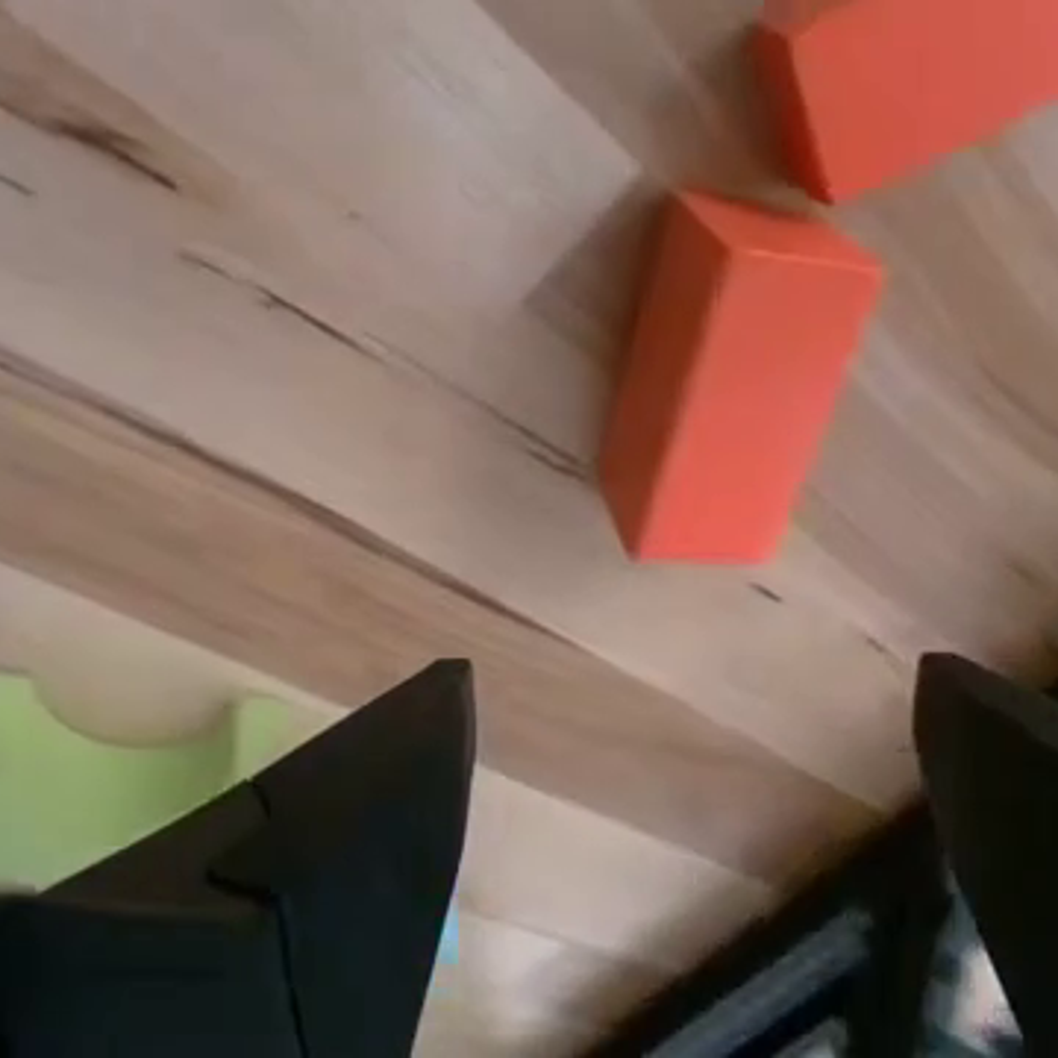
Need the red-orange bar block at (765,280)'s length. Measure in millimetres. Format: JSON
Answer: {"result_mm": 62}
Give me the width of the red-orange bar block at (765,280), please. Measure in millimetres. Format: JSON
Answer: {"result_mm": 38}
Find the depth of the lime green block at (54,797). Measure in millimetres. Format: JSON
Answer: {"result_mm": 189}
